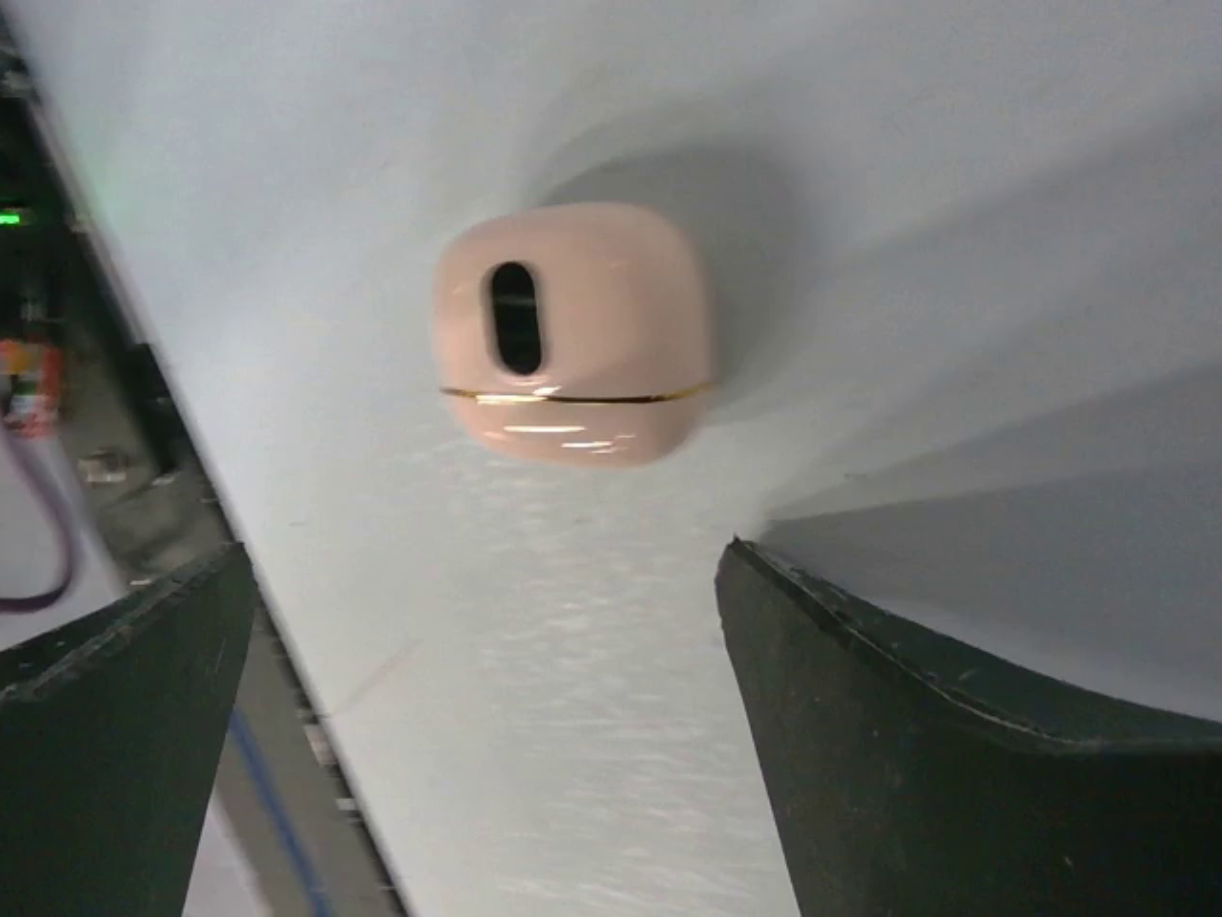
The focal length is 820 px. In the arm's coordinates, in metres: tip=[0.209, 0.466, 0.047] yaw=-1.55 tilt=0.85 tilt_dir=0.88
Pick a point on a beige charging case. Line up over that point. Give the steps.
Beige charging case: at (571, 297)
Going straight down, the gripper lands at: (586, 504)
Gap right in the picture ≈ 0.012 m
Gap up in the picture ≈ 0.048 m
Picture right, in the arm's axes = (cos(yaw), sin(yaw)) = (cos(-1.55), sin(-1.55)) = (0.021, -1.000)
Picture up, in the arm's axes = (-sin(yaw), cos(yaw)) = (1.000, 0.021)
Move = gap right × picture right + gap up × picture up = 0.012 × (0.021, -1.000) + 0.048 × (1.000, 0.021) = (0.048, -0.011) m
Goal = tip + move = (0.209, 0.466) + (0.048, -0.011) = (0.257, 0.455) m
Distance to move = √(0.048² + (-0.011)²) = 0.049 m
Lined up before moving (within 0.02 m)? 0.049 ≥ 0.02, so no
